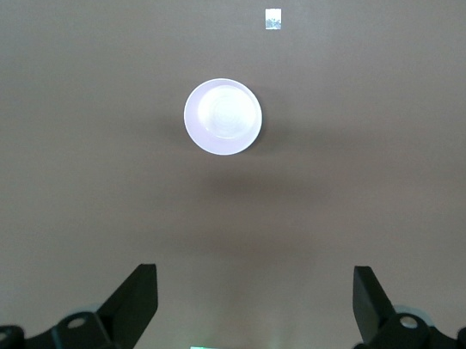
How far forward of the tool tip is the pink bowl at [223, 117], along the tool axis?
The pink bowl at [223, 117]: 40.2 cm.
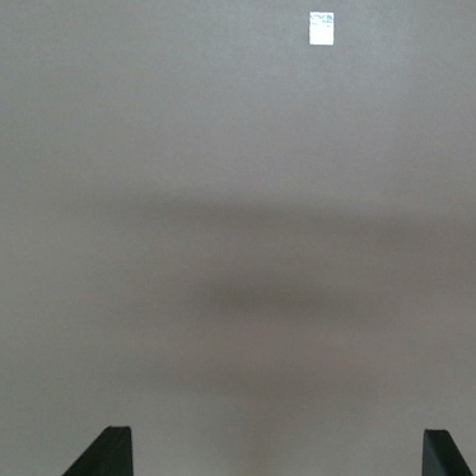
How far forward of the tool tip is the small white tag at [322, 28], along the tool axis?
The small white tag at [322, 28]: 35.5 cm.
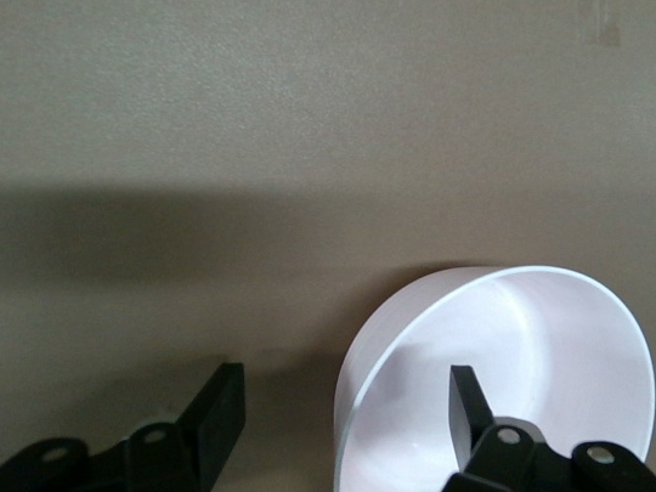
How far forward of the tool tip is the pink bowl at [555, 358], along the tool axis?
The pink bowl at [555, 358]: 3.4 cm.
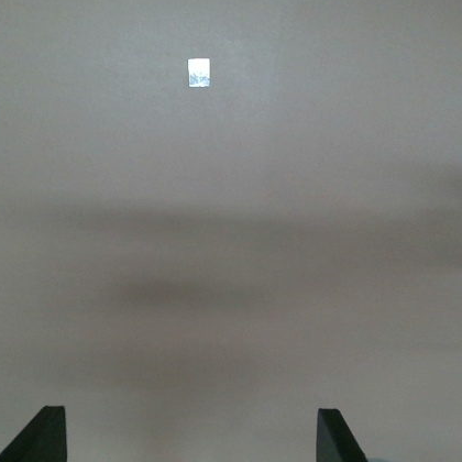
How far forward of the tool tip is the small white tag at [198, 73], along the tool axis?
The small white tag at [198, 73]: 35.6 cm.
